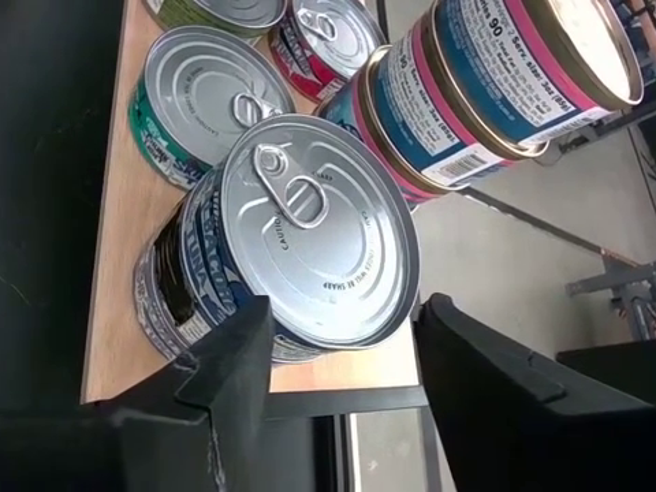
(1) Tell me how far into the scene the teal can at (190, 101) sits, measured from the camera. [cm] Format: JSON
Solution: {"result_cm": 21.2}
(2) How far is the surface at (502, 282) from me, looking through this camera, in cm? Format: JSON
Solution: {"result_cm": 224.7}
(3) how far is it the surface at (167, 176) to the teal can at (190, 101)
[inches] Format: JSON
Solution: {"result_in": 1.5}
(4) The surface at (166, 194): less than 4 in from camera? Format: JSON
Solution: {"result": false}
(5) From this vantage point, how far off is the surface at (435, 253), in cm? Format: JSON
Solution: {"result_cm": 198.7}
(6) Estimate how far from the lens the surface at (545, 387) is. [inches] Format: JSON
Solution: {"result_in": 2.6}
